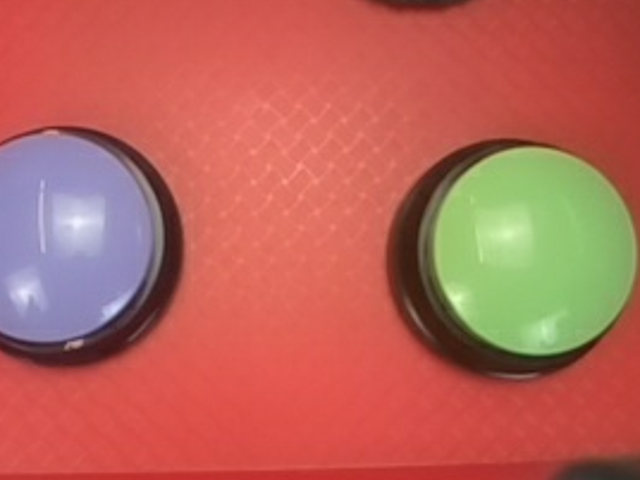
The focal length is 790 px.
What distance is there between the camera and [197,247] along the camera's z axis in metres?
0.28

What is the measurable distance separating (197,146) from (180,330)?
0.07m

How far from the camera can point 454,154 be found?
0.29 m

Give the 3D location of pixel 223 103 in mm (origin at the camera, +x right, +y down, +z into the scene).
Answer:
(-35, -50, 291)

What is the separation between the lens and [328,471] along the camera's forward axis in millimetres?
273

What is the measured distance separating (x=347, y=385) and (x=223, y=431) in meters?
0.05

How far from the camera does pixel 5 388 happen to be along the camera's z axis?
26.7 cm

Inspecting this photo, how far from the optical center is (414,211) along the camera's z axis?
0.902ft

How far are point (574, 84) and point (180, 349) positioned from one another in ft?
0.58

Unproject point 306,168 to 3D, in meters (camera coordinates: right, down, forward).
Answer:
(-0.005, -0.026, 0.289)

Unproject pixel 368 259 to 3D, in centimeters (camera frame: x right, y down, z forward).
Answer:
(1.8, 0.7, 28.6)

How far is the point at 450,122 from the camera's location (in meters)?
0.30

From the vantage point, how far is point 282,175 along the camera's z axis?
0.29 metres

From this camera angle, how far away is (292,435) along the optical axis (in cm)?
27.4

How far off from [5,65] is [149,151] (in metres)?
0.06

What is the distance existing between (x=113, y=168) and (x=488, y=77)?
0.14 metres

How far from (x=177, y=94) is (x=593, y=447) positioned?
19.7 cm

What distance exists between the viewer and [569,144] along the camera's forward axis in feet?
0.98
